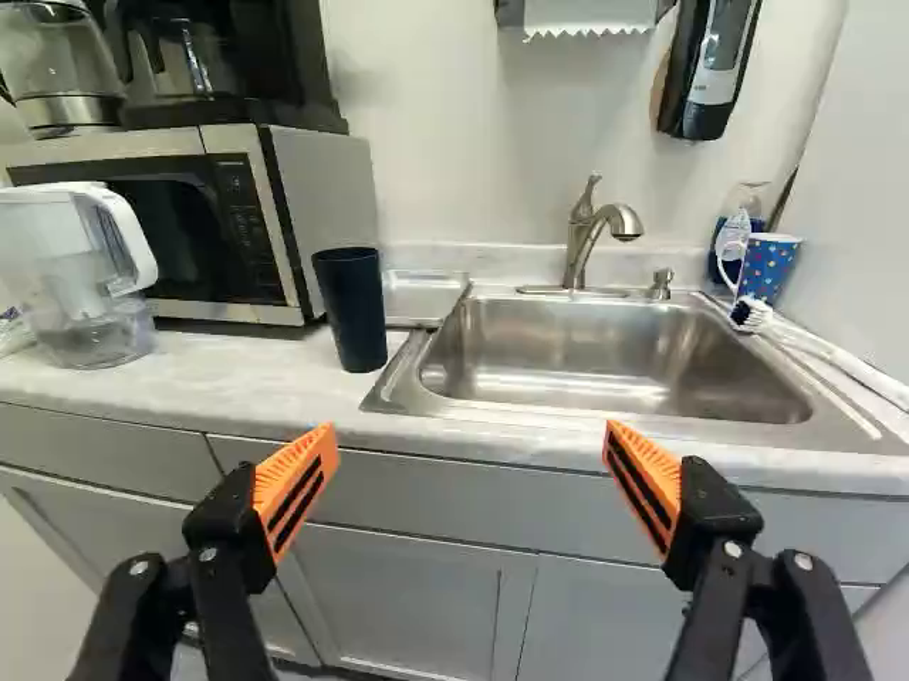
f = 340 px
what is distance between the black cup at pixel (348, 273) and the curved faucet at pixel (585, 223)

Somewhere around 51.6 cm.

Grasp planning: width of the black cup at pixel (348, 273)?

My estimate is 7.4 cm.

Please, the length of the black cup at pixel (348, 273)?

It measures roughly 17.9 cm.

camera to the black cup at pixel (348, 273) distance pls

The depth is 42.8 cm.

